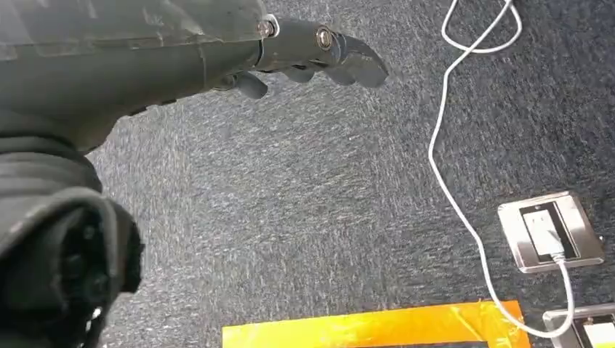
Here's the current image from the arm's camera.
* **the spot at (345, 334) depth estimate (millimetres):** 555
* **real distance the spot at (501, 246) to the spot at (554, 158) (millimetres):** 163
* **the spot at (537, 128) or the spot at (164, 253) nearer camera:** spot at (537, 128)
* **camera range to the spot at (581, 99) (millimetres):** 481
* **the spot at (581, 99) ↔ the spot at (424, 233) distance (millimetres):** 324
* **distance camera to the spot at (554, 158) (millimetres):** 479
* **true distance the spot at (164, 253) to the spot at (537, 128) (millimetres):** 832
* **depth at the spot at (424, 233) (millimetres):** 537
